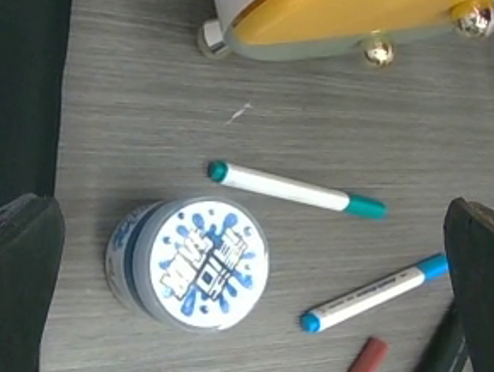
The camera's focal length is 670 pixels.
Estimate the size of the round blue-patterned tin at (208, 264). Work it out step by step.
Actual size: about 8.5 cm
Endpoints: (106, 264), (268, 264)
Size in the image = 268 - 106 = 162 px
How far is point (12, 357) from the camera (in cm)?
12.0
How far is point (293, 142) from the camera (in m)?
0.424
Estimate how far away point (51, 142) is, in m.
0.346
